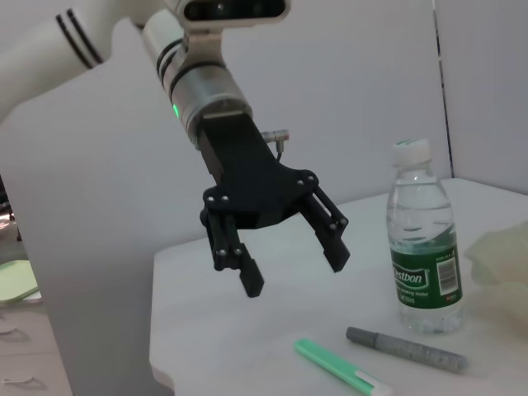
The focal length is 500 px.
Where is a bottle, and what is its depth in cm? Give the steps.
Position in the image: (421, 224)
Opposite edges: (410, 140), (434, 333)
Size in pixels = √((434 − 410)² + (333 − 140)²) = 194 px
Actual size ≈ 18.1 cm
Depth = focal length × actual size / size in pixels = 500 × 18.1 / 194 = 46.6 cm
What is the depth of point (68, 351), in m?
0.92
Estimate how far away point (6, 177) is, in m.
0.83
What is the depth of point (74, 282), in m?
0.89
